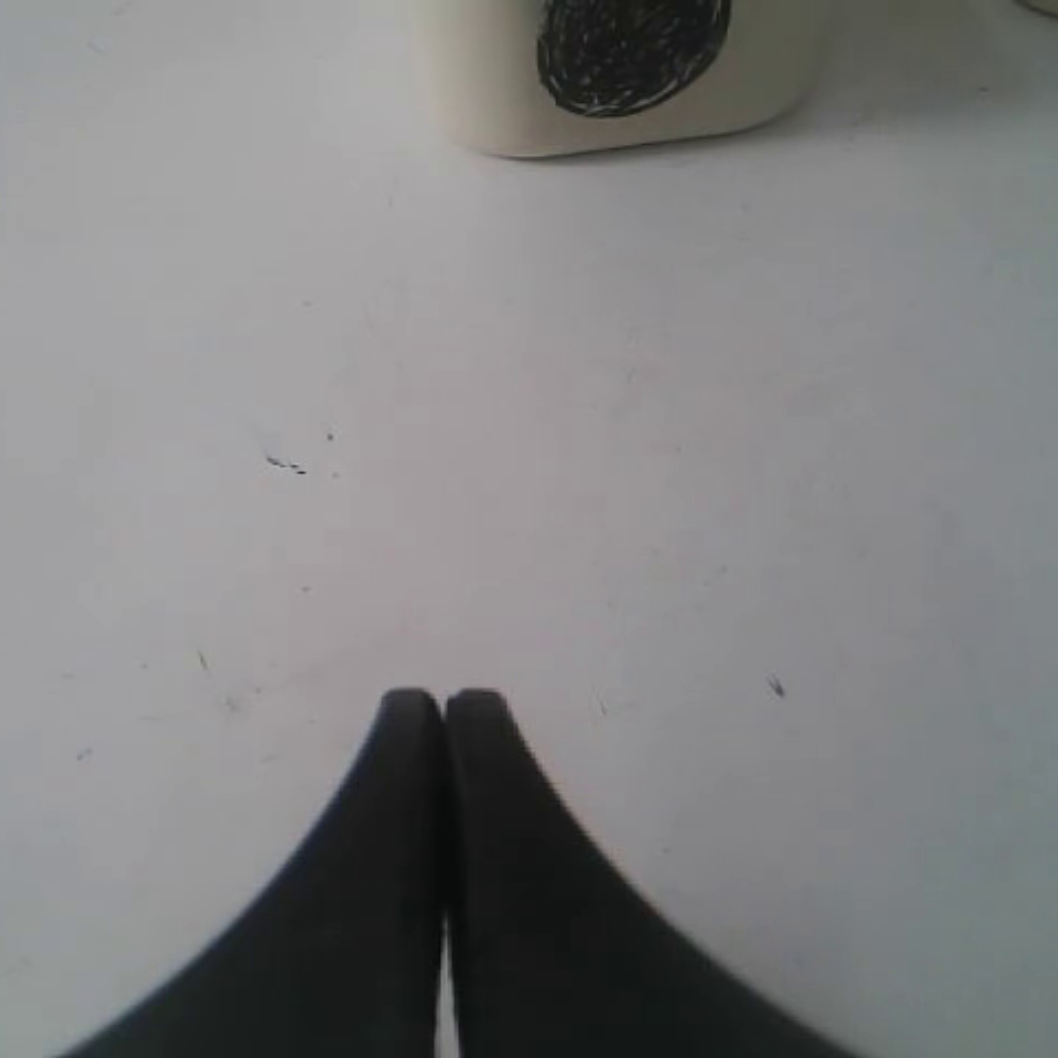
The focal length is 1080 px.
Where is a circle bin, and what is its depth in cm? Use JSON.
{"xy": [616, 78], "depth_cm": 34.0}
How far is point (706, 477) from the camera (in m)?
0.304
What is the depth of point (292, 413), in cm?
33.0
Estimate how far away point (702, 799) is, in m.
0.247
